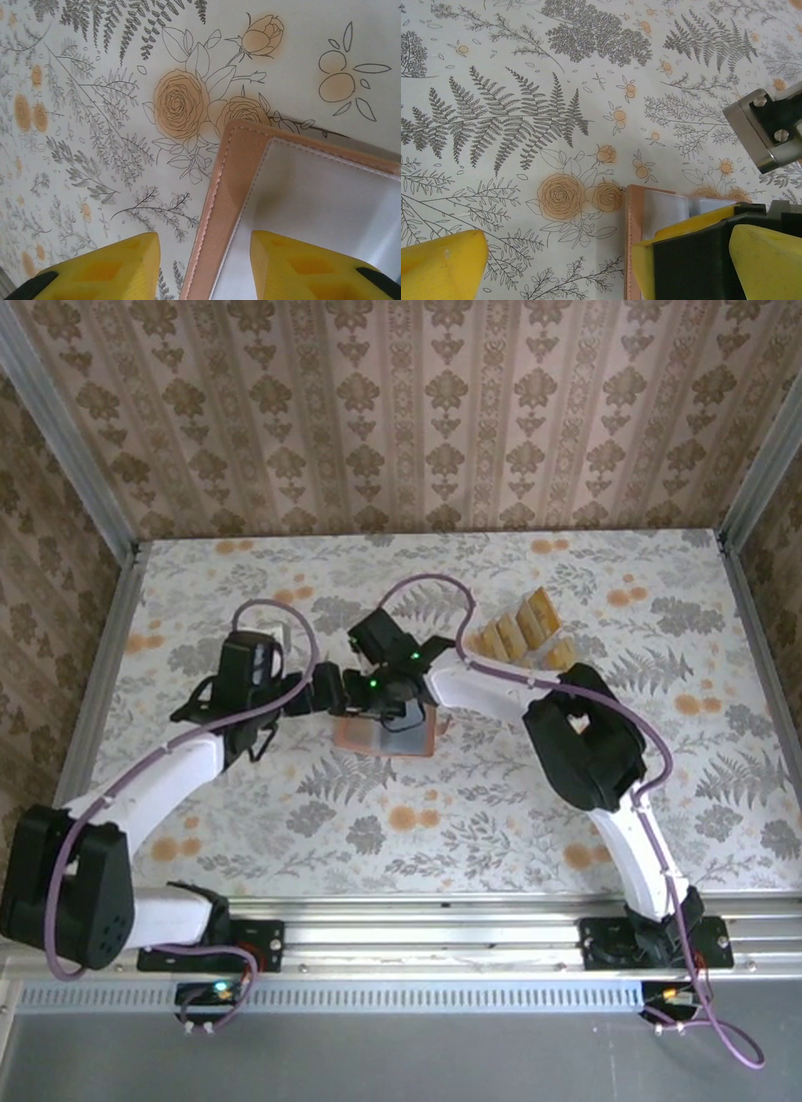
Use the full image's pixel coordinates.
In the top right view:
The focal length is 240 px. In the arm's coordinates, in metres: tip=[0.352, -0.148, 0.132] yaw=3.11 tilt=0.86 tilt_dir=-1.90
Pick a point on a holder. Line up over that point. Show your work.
Holder: pixel (636, 225)
Spot straight below the gripper: (562, 241)
Gap right in the picture ≈ 0.062 m
Gap up in the picture ≈ 0.012 m
Picture right, in the arm's axes = (cos(yaw), sin(yaw)) = (cos(3.11), sin(3.11)) = (-1.000, 0.032)
Picture up, in the arm's axes = (-sin(yaw), cos(yaw)) = (-0.032, -1.000)
Move = gap right × picture right + gap up × picture up = 0.062 × (-1.000, 0.032) + 0.012 × (-0.032, -1.000) = (-0.062, -0.010) m
Target = tip + move = (0.352, -0.148) + (-0.062, -0.010) = (0.290, -0.158) m
Distance to move = √((-0.062)² + (-0.010)²) = 0.063 m
Lined up to begin with (within 0.02 m)? 0.063 ≥ 0.02, so no
